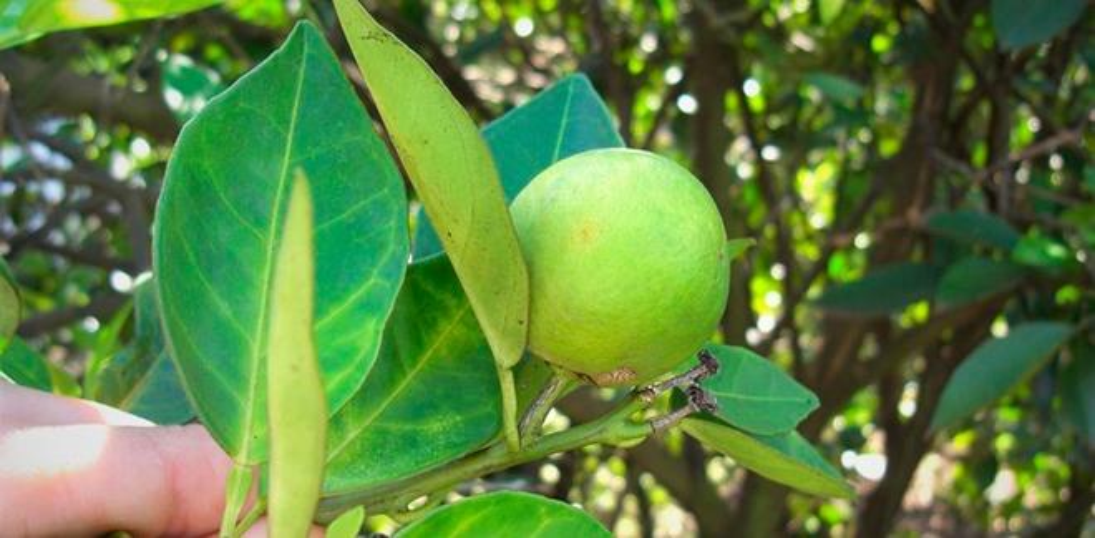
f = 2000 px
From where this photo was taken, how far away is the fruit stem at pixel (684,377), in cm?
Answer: 36.6 cm.
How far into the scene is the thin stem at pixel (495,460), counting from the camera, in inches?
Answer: 14.5 in.
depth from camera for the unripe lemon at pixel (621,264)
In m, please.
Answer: 0.339 m.
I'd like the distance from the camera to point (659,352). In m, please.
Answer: 0.349 m.
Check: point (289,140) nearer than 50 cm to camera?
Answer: Yes.
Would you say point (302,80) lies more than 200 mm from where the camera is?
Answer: Yes.
